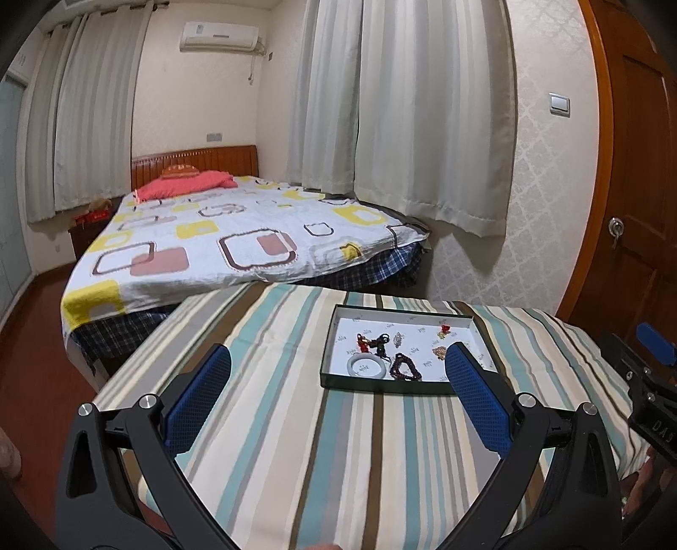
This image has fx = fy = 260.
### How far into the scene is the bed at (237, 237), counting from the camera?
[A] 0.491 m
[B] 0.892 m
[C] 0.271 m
[B] 0.892 m

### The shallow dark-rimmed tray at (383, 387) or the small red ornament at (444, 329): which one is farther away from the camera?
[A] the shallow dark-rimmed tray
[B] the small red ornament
[B] the small red ornament

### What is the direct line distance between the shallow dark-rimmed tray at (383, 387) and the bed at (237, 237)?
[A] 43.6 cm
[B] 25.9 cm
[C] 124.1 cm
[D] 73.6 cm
[D] 73.6 cm

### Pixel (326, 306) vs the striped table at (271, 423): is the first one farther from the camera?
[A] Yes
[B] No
[A] Yes

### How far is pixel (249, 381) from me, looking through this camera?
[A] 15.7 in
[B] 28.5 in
[A] 15.7 in

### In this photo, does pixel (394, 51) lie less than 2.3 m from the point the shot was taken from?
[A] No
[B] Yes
[B] Yes

